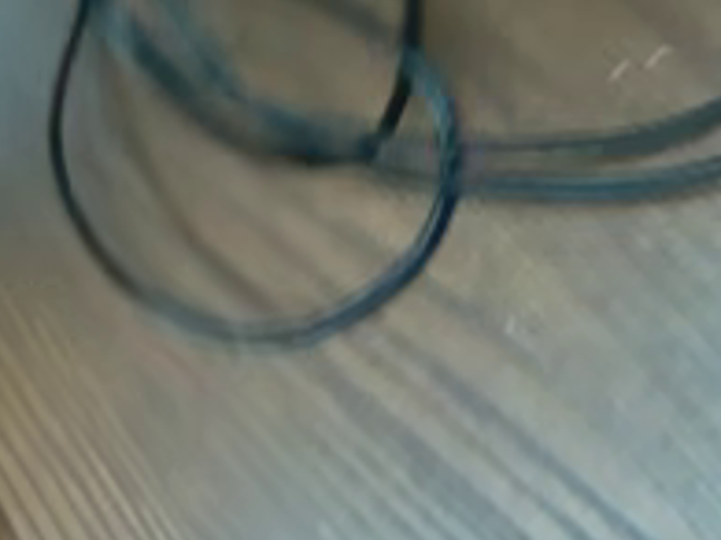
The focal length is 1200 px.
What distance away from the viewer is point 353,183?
14.26 inches

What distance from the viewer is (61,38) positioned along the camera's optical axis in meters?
0.432

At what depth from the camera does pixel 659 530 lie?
0.305 metres

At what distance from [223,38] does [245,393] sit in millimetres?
116

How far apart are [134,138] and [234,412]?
0.336 feet

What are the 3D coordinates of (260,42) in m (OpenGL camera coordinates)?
(-0.032, 0.072, -0.386)

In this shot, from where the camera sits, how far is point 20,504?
0.420m

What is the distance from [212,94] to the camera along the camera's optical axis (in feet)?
1.291

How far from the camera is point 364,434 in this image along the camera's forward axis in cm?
35.1

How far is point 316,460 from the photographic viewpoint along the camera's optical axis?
0.359 meters

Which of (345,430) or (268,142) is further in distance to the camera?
(268,142)

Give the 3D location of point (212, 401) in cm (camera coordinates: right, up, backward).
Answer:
(-4.8, -4.2, -38.1)

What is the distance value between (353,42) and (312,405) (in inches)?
4.33

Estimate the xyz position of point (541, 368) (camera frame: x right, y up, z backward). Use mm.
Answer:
(48, -27, -325)

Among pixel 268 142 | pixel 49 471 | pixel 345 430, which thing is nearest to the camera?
pixel 345 430

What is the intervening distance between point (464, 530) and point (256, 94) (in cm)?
15.2

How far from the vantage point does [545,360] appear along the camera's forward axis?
1.066ft

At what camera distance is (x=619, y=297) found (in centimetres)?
31.7

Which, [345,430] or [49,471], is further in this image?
[49,471]

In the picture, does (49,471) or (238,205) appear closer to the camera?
(238,205)

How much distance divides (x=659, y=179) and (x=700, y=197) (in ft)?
0.039

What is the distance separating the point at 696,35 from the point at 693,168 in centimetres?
3.4

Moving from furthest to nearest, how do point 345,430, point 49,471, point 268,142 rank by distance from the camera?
point 49,471 → point 268,142 → point 345,430
